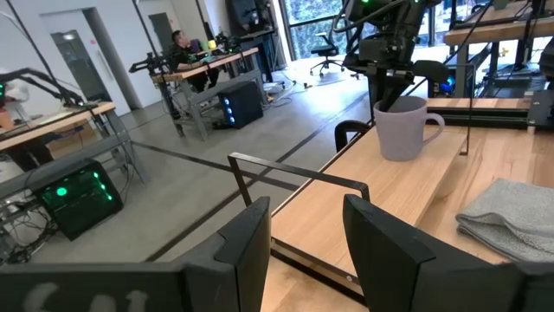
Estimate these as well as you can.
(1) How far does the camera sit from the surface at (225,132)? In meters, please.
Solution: 3.604
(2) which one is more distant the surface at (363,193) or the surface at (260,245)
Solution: surface at (363,193)
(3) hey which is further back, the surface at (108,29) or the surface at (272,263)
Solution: surface at (108,29)
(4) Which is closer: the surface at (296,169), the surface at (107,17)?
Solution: surface at (296,169)
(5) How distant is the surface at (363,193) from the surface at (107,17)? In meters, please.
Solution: 5.943
